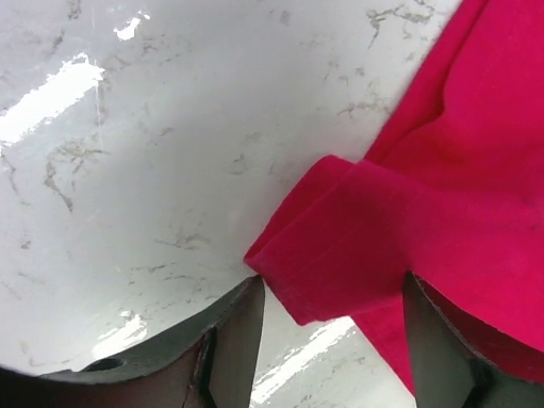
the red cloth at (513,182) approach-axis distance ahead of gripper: 3.6 centimeters
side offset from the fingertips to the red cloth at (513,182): 7.0 centimeters right
